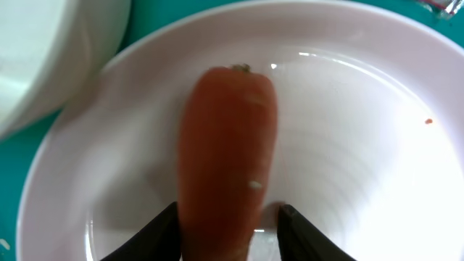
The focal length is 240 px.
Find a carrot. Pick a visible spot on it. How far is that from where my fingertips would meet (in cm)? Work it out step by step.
Where the fingertips would meet: pixel (230, 214), depth ≈ 9.5 cm
Carrot: pixel (229, 120), depth ≈ 8.4 cm
Ahead = object depth − fingertip depth = 8.4 − 9.5 = -1.1 cm
Right of the fingertips ≈ 0.0 cm
Down from the fingertips ≈ -3.7 cm
Distance = √(ahead² + right² + down²) = √((-1.1)² + 0.0² + (-3.7)²) = 3.9 cm
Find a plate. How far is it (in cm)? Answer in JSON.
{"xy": [363, 69], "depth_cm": 8.6}
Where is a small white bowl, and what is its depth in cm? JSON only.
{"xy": [61, 33], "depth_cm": 8.3}
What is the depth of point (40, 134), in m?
0.094
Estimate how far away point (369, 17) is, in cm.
7.0
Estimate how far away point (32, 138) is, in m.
0.094
